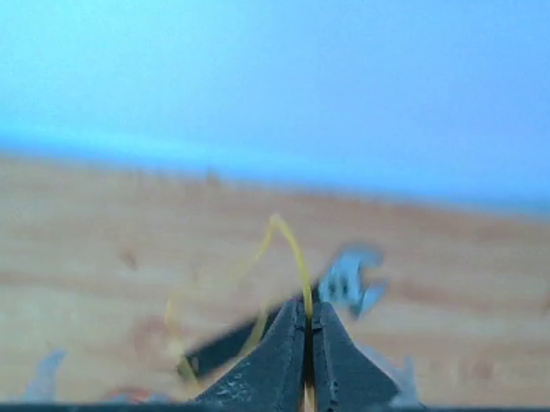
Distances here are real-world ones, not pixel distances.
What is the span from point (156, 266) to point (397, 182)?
0.792ft

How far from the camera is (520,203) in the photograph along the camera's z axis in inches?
20.18

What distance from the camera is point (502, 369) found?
432 mm

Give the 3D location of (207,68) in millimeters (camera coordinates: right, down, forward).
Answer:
(-51, -104, 421)

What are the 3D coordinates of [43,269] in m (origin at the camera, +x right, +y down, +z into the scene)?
(-0.198, 0.055, 0.469)

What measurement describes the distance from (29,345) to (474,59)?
0.41m

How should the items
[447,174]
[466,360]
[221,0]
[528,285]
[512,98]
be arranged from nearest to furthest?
[221,0] → [512,98] → [466,360] → [528,285] → [447,174]

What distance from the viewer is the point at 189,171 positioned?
516 millimetres

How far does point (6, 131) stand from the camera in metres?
0.54

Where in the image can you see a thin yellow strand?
[291, 248]

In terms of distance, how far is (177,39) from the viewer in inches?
15.66

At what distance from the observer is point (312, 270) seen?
471 millimetres

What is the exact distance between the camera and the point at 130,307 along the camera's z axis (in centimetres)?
45.5

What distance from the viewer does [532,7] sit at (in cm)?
32.7

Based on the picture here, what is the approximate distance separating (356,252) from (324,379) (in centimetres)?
38.1

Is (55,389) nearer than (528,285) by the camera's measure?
Yes

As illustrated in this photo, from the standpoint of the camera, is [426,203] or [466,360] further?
[426,203]
